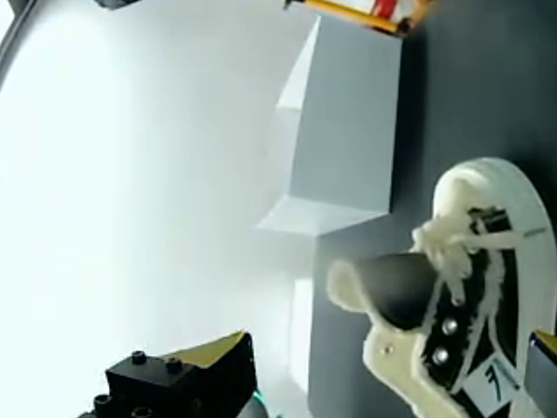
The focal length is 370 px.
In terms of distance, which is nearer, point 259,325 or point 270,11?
point 259,325

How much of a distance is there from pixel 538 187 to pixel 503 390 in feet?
0.493

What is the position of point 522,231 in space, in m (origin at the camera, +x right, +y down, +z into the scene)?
(0.153, 0.015, 0.199)

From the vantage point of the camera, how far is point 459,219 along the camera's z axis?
21.8cm

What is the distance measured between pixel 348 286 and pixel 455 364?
8.4 cm

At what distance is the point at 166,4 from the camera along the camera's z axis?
169.6cm

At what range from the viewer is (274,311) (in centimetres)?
161.7

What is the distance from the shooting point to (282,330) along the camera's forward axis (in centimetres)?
161.7

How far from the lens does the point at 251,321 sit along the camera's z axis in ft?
5.246

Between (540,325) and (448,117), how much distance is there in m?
0.257

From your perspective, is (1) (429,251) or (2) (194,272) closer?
(1) (429,251)

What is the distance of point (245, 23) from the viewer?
68.30 inches

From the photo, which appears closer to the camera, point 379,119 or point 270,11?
point 379,119

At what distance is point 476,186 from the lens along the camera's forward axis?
0.229 meters

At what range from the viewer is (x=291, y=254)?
165.1cm

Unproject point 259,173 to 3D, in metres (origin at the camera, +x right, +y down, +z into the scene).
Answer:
(-0.086, -0.156, 1.679)

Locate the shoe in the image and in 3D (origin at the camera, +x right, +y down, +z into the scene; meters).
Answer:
[471, 321], at (0.112, 0.069, 0.194)

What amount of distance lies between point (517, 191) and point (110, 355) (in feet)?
5.719
